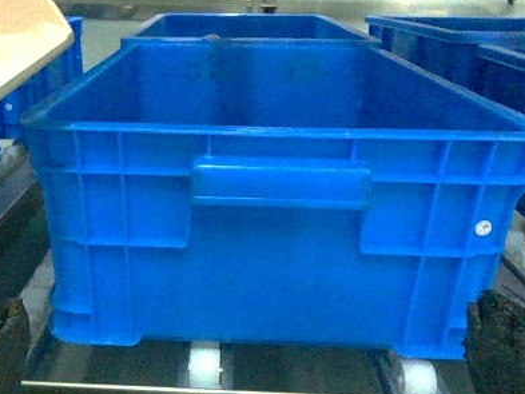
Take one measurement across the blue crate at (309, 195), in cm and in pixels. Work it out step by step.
Real span: about 29.1 cm
Edges: (43, 185), (514, 204)
Span in the image = sqrt((514 - 43)^2 + (204 - 185)^2) = 471 px
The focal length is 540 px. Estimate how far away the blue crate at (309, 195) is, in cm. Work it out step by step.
Depth = focal length * real span / span in the image = 540 * 29.1 / 471 = 33.4 cm
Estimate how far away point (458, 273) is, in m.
0.342
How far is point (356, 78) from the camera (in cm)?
69.1
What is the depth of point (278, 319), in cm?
36.7
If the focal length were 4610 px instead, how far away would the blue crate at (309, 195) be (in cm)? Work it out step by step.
Depth = focal length * real span / span in the image = 4610 * 29.1 / 471 = 284.8 cm
